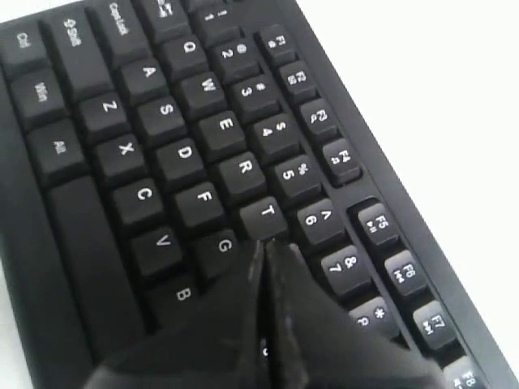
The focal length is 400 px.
How far off is the keyboard near 175,130 from the fingertips in each gripper direction?
a: 3.3 cm right / 3.8 cm down / 4.9 cm forward b: 3.3 cm left / 3.8 cm down / 4.9 cm forward c: 3.3 cm right / 3.8 cm up / 4.9 cm forward d: 3.3 cm left / 3.8 cm up / 4.9 cm forward
d
